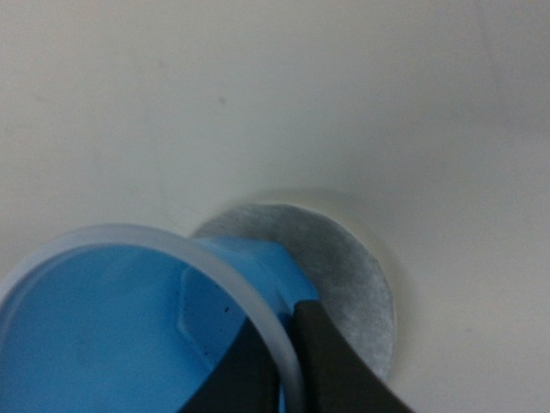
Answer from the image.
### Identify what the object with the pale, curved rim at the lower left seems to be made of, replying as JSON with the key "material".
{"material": "plastic"}

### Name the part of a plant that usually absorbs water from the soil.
The roots

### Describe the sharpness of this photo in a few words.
Soft and slightly blurry

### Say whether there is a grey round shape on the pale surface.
Yes, there is one.

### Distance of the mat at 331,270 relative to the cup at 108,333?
7.6 cm.

